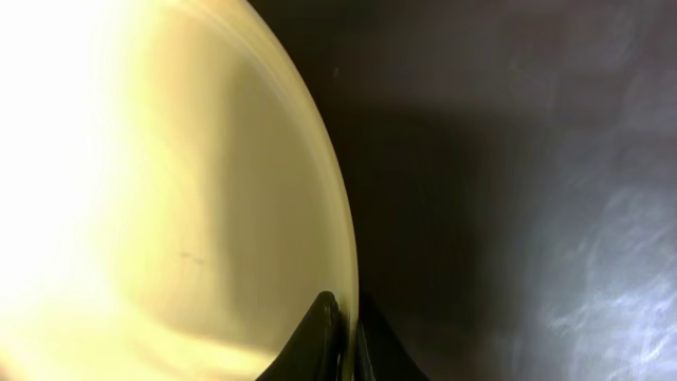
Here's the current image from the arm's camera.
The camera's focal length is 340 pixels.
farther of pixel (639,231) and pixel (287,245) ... pixel (287,245)
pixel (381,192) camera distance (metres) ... 0.092
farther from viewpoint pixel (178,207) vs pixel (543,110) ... pixel (178,207)
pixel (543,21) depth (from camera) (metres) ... 0.074
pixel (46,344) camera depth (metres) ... 0.136
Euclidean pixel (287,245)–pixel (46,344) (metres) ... 0.114
